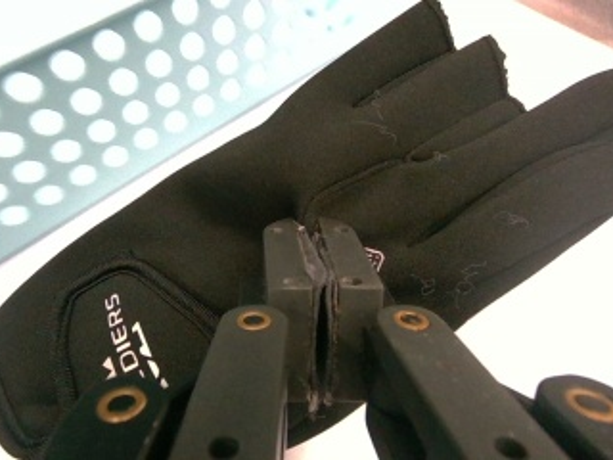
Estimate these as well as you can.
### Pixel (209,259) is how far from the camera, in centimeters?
about 12.9 centimeters

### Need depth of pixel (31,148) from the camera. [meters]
about 0.132 meters

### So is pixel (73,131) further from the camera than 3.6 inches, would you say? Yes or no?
yes

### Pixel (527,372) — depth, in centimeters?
about 15.3 centimeters

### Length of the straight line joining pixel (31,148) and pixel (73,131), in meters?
about 0.015 meters

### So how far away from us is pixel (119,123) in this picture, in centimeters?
about 15.1 centimeters

